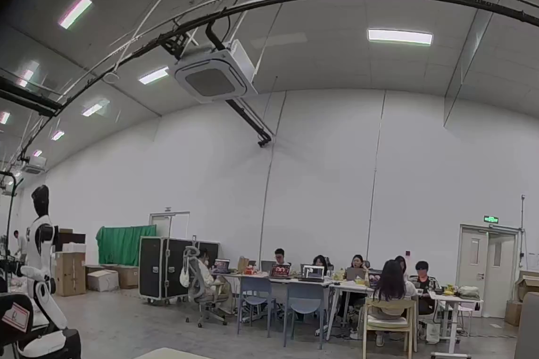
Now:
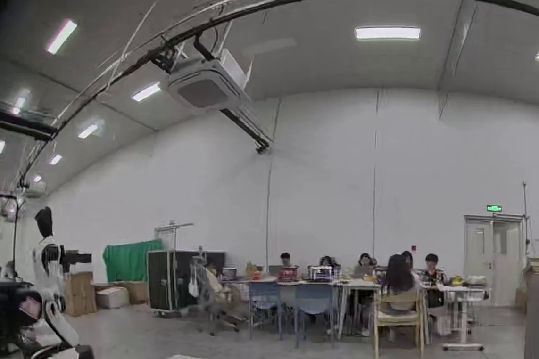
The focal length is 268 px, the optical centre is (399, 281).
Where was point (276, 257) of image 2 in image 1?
[270, 253]
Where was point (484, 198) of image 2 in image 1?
[482, 209]
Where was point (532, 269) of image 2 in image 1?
[524, 282]
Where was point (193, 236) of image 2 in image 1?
[188, 224]
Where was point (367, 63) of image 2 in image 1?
[376, 65]
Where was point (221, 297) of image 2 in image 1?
[212, 289]
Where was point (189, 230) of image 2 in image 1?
[185, 218]
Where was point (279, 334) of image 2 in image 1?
[267, 331]
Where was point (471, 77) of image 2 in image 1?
[478, 87]
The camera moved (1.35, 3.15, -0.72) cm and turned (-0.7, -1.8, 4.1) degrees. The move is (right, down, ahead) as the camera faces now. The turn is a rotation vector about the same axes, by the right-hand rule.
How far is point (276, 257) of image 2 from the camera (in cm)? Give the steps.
Same point in image 1: (270, 253)
Lens distortion: too large to triangulate
Depth ≈ 592.7 cm
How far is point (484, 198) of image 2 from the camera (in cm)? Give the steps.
Same point in image 1: (482, 209)
Lens distortion: too large to triangulate
Depth ≈ 598.4 cm
